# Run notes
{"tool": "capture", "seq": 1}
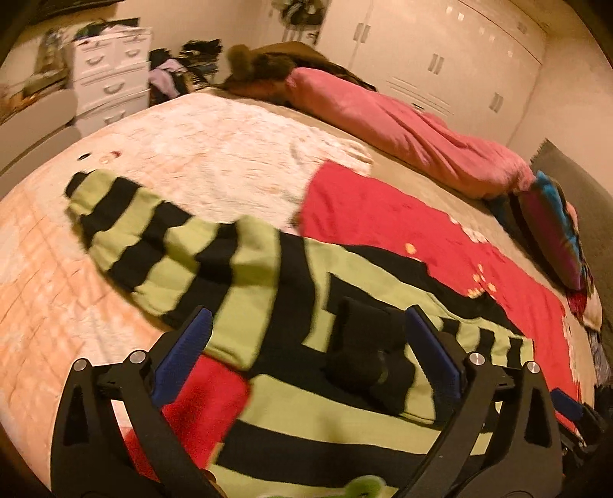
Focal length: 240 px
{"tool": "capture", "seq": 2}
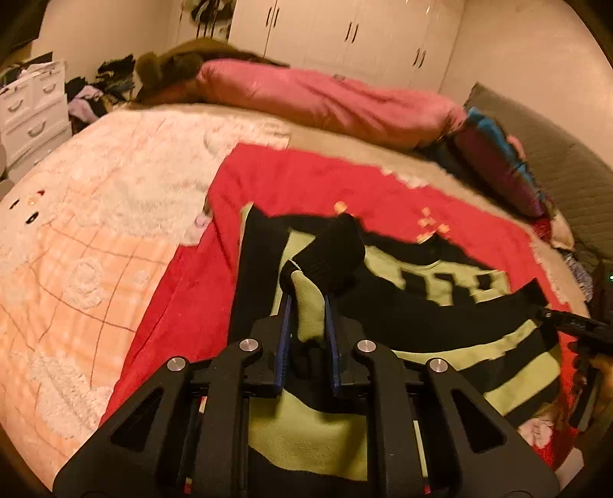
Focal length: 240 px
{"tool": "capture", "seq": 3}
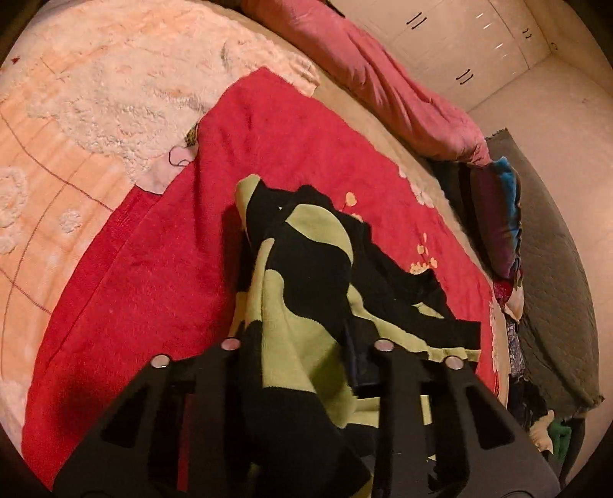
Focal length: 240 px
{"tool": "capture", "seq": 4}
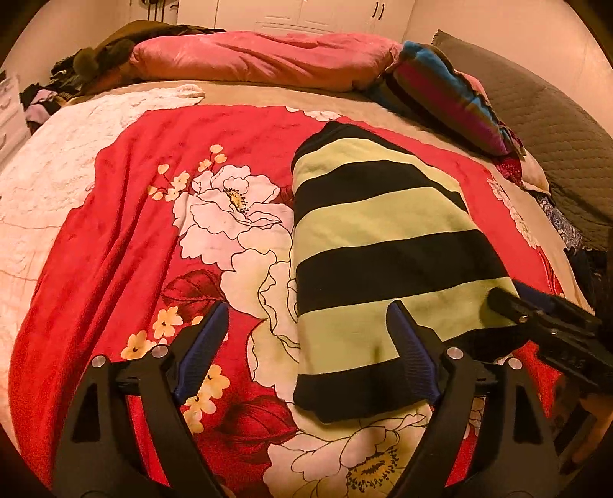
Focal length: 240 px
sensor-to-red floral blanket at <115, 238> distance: 180 millimetres
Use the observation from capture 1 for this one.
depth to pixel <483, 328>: 246 millimetres
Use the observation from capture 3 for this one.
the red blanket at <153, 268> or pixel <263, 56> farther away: Pixel <263, 56>
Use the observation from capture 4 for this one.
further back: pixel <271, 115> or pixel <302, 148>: Pixel <271, 115>
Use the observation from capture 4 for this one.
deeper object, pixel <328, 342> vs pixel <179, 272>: Pixel <179, 272>
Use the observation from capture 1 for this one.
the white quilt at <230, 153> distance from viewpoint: 408 millimetres
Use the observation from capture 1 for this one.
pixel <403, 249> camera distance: 335 millimetres
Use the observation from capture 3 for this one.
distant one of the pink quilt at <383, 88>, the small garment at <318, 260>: The pink quilt
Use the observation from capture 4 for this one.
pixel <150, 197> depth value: 226 millimetres
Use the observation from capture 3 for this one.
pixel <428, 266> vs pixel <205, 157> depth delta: 187 millimetres
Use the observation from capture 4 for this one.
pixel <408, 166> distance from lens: 193 millimetres
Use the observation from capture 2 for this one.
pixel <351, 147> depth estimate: 598 millimetres
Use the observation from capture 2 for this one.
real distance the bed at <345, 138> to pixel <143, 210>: 577 millimetres
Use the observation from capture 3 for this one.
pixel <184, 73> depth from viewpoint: 196 millimetres
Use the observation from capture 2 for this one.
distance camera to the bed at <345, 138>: 644 millimetres
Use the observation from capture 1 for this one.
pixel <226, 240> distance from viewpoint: 241 millimetres
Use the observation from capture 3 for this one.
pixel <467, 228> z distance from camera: 691 millimetres
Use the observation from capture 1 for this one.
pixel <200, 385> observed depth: 140 millimetres
